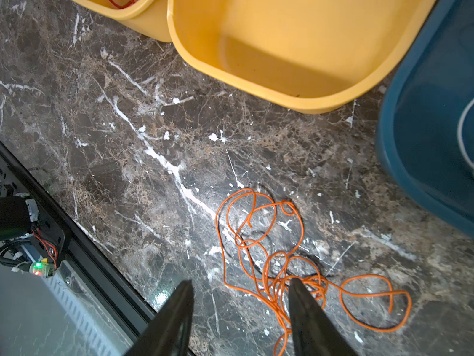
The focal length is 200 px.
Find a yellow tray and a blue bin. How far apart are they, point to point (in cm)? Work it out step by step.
Yellow tray: at (307, 53), depth ≈ 17.3 cm
Blue bin: at (447, 69), depth ≈ 13.9 cm
Difference across the image ≈ 9.2 cm
Depth difference = 17.3 − 13.9 = 3.4 cm
Total distance = √(difference across the image² + depth difference²) = √(9.2² + 3.4²) = 9.8 cm
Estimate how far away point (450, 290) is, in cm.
14.7
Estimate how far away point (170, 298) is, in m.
0.080
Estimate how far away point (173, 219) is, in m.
0.237
